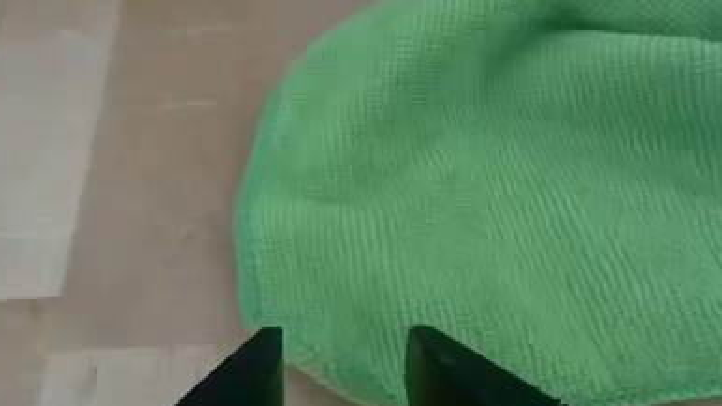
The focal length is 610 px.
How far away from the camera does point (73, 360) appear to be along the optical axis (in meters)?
0.14

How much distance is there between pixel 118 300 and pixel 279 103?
7.1cm

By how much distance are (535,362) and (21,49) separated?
19.7cm

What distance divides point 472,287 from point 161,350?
74mm

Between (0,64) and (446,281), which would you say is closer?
(446,281)

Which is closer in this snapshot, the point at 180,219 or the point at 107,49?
the point at 180,219

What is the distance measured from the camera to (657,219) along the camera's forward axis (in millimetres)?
154

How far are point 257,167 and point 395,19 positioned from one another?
56 mm

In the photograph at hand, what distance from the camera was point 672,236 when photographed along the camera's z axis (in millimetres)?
151

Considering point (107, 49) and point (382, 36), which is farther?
point (107, 49)

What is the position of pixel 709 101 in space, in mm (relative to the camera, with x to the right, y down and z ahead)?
(80, -23, 153)

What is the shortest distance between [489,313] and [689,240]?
0.05 meters

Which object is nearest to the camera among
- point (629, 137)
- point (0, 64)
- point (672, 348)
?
point (672, 348)

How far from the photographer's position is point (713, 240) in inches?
5.92

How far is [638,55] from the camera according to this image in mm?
161

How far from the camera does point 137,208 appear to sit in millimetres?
164

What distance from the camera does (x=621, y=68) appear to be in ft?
0.53

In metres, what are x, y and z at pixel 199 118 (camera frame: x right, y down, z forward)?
(-0.051, -0.026, 0.186)

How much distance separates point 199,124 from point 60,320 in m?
0.07

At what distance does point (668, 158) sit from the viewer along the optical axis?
0.16m

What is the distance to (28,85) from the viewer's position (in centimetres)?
19.5

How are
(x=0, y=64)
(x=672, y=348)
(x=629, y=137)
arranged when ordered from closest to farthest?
(x=672, y=348) → (x=629, y=137) → (x=0, y=64)

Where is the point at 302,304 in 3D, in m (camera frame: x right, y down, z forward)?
(-0.014, 0.023, 0.138)
